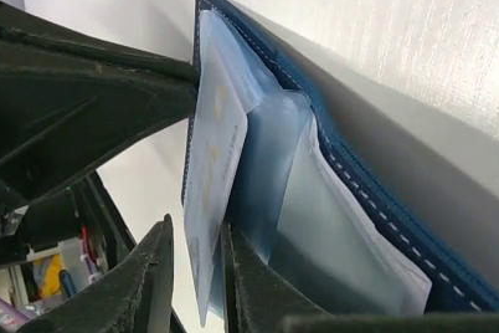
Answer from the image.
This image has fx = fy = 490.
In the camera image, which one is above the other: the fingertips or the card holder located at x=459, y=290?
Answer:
the fingertips
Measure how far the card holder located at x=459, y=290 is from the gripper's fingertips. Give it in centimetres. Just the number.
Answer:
7.9
